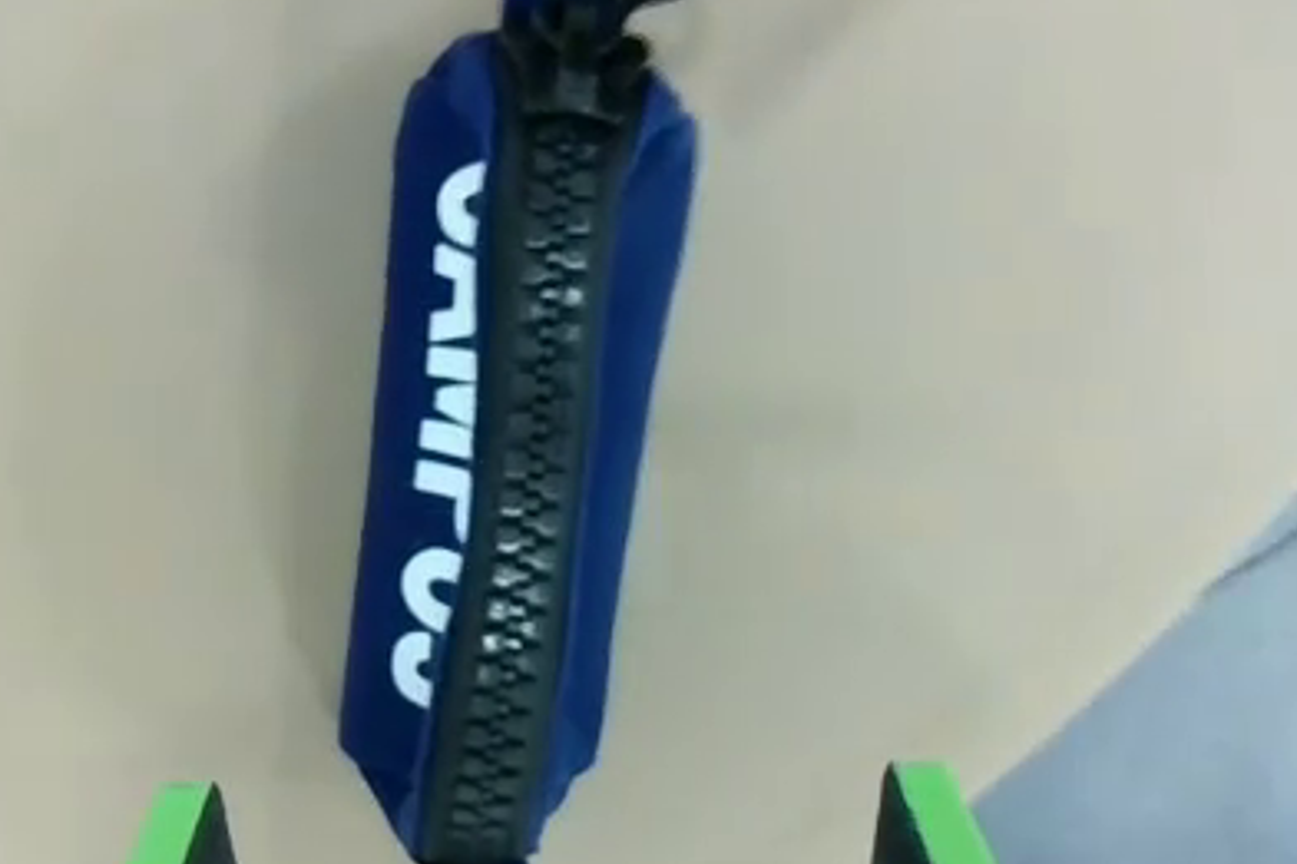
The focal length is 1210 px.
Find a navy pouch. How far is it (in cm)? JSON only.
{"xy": [547, 147], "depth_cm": 24.9}
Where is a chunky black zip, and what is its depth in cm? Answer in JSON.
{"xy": [570, 71], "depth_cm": 24.7}
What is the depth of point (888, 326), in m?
0.351
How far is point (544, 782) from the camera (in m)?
0.277
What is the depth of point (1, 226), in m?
0.319
